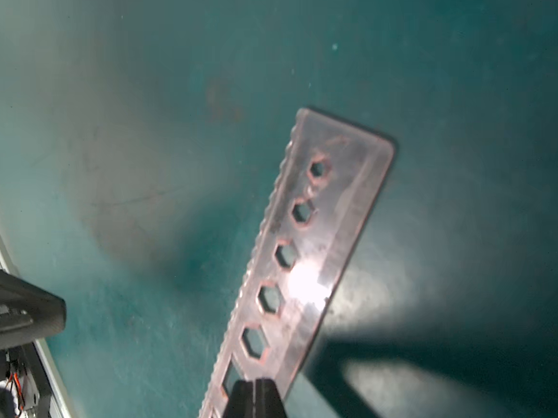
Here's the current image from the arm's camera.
distance from camera to the spot at pixel (320,312): 104 mm
distance from camera to the spot at pixel (340,412): 101 mm
distance from camera to the spot at pixel (7,164): 321 mm
distance from camera to the spot at pixel (427,50): 86 mm
distance from camera to the spot at pixel (61,263): 233 mm
distance from camera to the spot at pixel (388,54): 91 mm
lens-to-spot at pixel (445,411) distance: 85 mm
